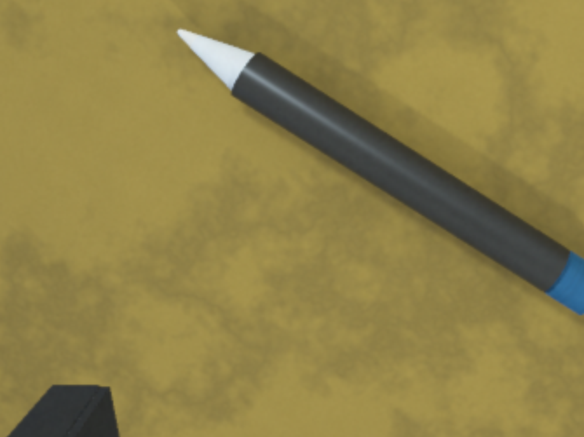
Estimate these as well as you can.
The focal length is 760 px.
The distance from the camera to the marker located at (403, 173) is 19.8 centimetres.
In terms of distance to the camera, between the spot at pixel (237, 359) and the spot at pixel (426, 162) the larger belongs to the spot at pixel (237, 359).
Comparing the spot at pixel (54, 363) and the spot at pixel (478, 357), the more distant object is the spot at pixel (54, 363).
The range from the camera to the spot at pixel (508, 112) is 19.8 centimetres.
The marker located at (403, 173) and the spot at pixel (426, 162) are 0.7 centimetres apart.
